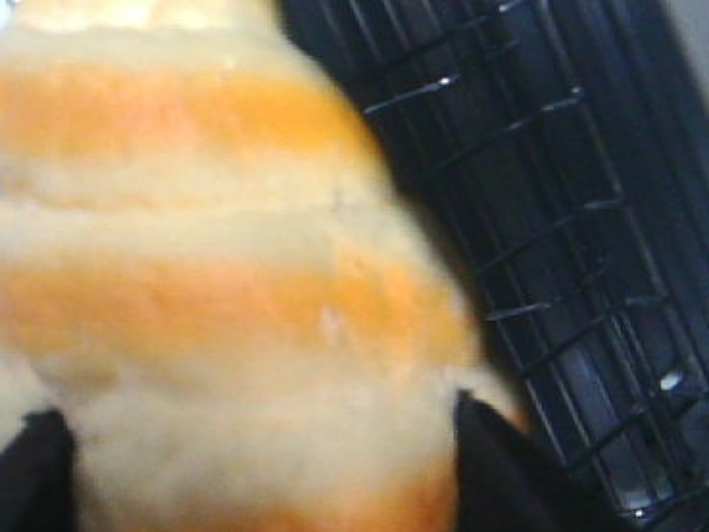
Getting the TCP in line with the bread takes 0.3 in to the left and 1.2 in up.
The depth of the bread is 4.0 in.
